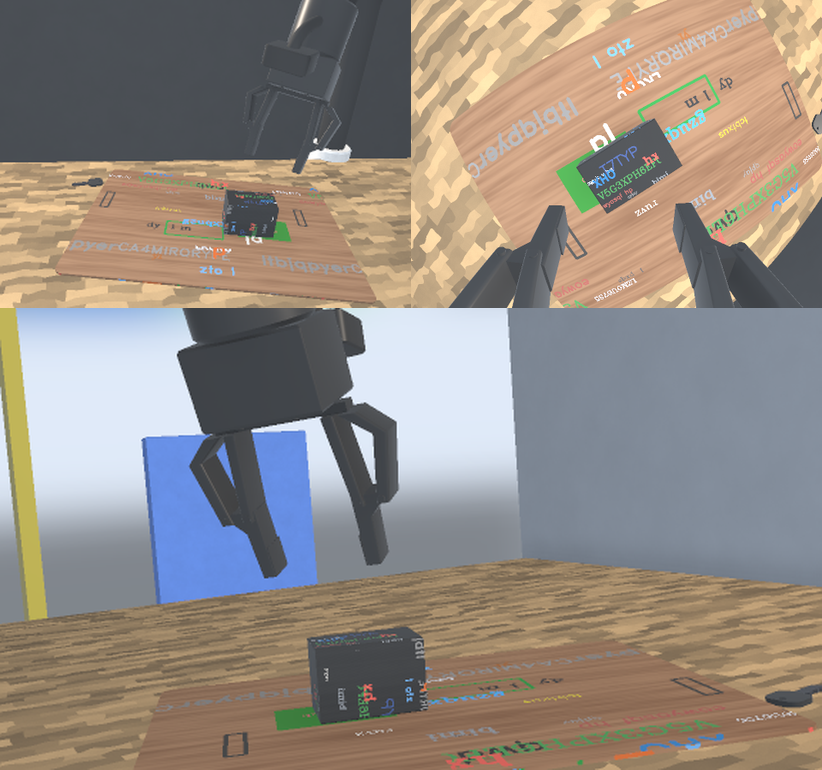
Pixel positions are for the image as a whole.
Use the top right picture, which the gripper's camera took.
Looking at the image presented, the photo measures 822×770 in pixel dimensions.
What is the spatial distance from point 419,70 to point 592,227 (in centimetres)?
26.3

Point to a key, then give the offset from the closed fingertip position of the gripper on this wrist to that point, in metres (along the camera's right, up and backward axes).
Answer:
[820, 119], offset (0.261, 0.080, -0.110)

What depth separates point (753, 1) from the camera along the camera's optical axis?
0.762 feet

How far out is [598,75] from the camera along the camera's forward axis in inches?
8.84

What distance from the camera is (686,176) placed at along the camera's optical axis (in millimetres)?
237

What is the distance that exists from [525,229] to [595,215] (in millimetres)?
73

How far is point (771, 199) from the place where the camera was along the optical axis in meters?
0.247

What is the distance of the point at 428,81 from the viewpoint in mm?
213

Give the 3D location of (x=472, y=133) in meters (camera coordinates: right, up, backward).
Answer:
(-0.144, 0.021, -0.219)

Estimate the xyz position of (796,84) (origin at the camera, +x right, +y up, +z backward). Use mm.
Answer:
(222, 87, -243)

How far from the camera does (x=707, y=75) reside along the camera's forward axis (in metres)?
0.232

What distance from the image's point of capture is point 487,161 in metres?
0.222

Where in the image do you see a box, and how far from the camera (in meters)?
[628,165], 0.184 meters

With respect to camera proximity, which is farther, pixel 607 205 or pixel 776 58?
pixel 776 58

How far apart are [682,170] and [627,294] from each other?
14.7 cm

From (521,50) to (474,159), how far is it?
4.61 inches

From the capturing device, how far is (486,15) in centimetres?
21.3

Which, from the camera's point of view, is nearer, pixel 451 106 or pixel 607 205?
pixel 607 205
